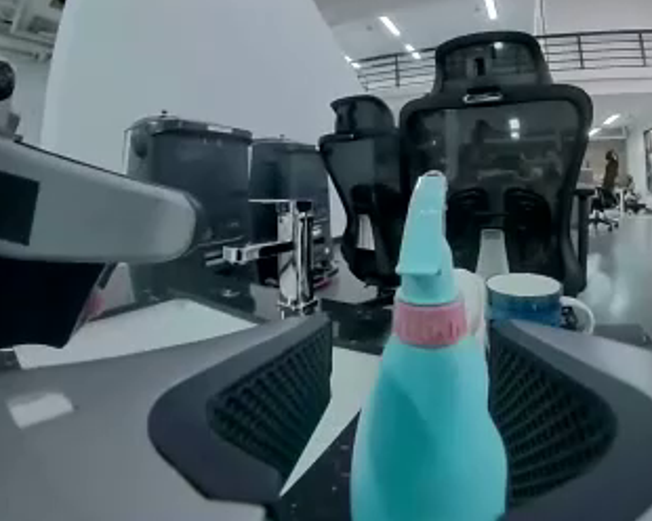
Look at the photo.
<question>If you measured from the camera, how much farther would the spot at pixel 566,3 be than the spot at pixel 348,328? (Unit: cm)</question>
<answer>286.0</answer>
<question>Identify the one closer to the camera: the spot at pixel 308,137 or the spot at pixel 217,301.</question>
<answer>spot at pixel 217,301</answer>
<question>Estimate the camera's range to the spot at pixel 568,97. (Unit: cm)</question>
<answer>51.4</answer>
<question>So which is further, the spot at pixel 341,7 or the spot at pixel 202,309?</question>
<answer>spot at pixel 341,7</answer>
